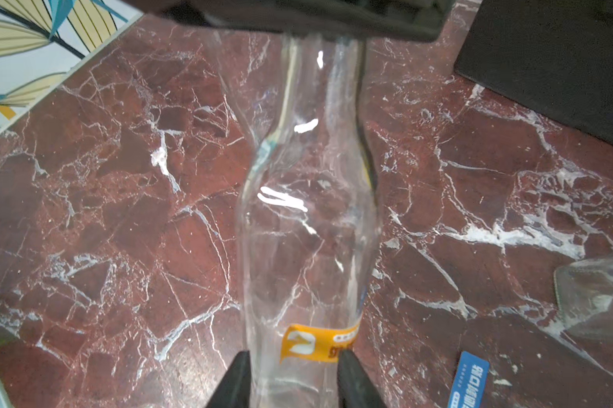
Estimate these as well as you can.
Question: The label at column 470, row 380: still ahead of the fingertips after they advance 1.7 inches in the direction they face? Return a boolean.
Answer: true

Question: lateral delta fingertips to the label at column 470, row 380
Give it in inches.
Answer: right by 5.5 inches

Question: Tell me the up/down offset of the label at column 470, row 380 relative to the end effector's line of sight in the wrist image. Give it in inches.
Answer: down by 4.5 inches

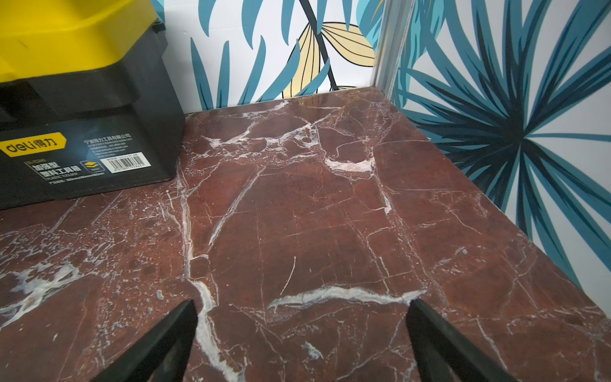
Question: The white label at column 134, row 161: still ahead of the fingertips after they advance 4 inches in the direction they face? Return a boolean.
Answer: true

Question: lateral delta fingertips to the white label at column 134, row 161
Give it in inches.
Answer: left by 7.2 inches

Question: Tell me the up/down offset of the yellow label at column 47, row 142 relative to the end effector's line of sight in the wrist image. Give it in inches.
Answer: up by 1.3 inches

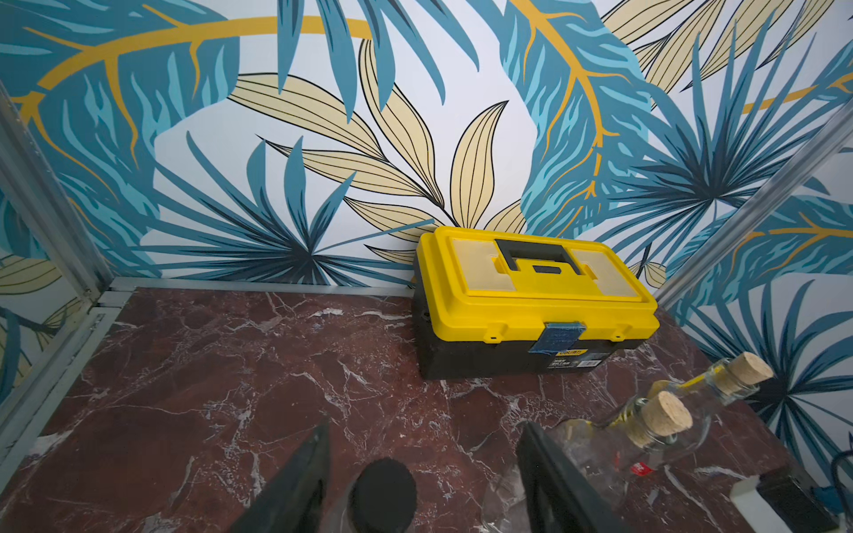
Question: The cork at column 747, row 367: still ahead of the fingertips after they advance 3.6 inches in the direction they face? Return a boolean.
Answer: true

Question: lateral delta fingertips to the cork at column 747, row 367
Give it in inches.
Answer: right by 10.7 inches

